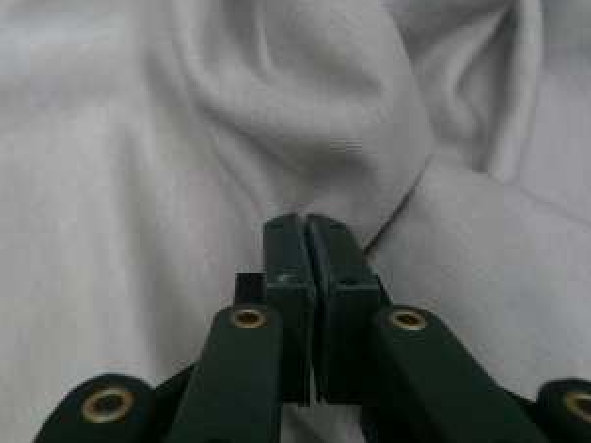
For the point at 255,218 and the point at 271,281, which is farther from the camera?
the point at 255,218

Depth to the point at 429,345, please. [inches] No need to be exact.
3in

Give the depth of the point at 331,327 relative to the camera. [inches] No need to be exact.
3in

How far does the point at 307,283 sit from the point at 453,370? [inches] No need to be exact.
1in

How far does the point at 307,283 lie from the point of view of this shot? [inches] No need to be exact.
3in

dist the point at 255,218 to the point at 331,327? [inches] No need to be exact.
3in

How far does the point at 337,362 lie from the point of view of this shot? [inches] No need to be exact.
3in

